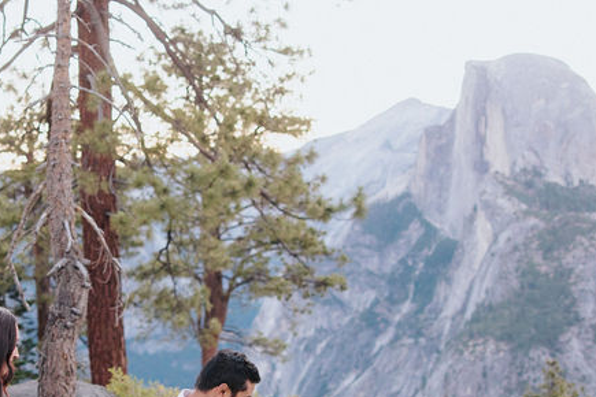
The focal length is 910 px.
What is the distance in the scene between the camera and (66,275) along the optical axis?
9.42 meters

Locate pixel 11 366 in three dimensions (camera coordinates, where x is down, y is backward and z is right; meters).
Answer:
(0.71, -3.72, -1.22)

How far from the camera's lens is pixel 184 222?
11.6 metres

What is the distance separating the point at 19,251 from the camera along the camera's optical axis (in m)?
11.4

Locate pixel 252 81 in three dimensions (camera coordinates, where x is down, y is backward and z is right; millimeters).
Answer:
(-1813, -14567, -741)

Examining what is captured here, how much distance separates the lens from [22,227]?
11.0 meters

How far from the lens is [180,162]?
39.1ft

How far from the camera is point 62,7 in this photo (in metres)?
10.2

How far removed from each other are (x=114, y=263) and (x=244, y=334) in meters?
14.4

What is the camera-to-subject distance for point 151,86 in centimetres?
1072

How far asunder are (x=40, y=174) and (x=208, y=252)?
4.57 metres

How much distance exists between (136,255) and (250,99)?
10.9 ft

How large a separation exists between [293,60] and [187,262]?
367 cm

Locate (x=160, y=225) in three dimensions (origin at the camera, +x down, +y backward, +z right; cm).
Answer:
(35, -1218, -184)

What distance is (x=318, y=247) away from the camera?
1725 centimetres

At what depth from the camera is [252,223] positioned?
19090 mm
